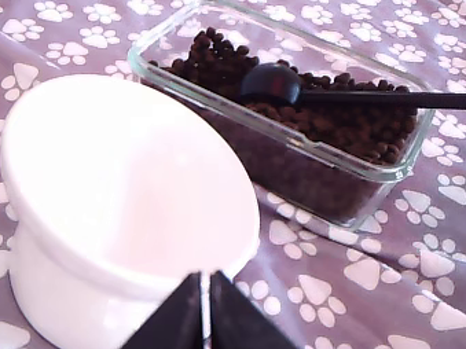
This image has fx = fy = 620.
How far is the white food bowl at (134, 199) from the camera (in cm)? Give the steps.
Real span ≈ 12.7 cm
Opposite edges: (11, 261), (213, 130)
Span in the image = √((213 - 11)² + (261 - 130)²) = 241 px
Distance from the camera = focal length × real span / span in the image = 620 × 12.7 / 241 = 32.7 cm
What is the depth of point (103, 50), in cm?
50.2
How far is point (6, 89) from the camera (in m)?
0.441
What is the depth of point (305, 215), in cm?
37.5
